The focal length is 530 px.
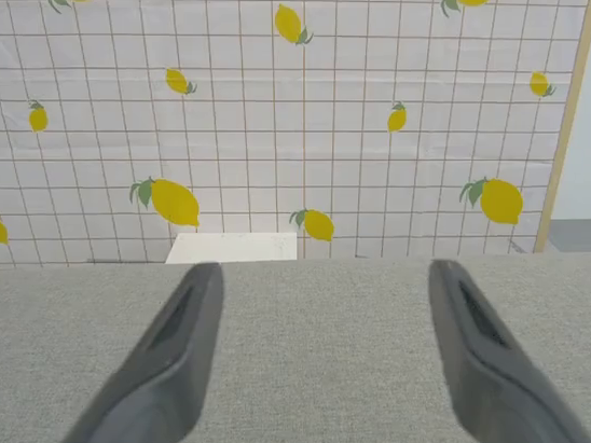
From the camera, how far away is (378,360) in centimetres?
32.1

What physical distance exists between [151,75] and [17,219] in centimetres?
37.2

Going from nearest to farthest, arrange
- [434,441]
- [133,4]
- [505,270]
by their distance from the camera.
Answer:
[434,441] → [505,270] → [133,4]

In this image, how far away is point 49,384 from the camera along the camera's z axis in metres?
0.313

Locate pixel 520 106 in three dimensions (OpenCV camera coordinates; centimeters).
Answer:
(37.1, -19.2, 87.9)

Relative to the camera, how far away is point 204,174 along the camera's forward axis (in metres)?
0.926

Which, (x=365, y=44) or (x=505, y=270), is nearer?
(x=505, y=270)

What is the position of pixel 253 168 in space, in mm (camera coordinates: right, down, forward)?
(-74, -92, 921)

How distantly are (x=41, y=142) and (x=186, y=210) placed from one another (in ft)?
0.861

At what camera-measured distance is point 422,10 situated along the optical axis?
0.817 m

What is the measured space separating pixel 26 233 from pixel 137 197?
0.737 feet

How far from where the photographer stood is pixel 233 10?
812 millimetres

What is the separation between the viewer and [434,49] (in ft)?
2.758

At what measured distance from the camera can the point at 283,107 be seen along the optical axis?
87.7 centimetres

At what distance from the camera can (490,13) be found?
820 millimetres

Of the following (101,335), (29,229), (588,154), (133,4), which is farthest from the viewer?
(588,154)

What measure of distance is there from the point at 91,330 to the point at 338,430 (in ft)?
0.628

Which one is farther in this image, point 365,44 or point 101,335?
point 365,44

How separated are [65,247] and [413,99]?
26.71 inches

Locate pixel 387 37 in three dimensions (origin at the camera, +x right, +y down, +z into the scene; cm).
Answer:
(14.2, -28.8, 83.3)

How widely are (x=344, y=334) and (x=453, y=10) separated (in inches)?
25.59

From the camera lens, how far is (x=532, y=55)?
0.845 meters

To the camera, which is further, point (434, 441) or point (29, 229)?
point (29, 229)
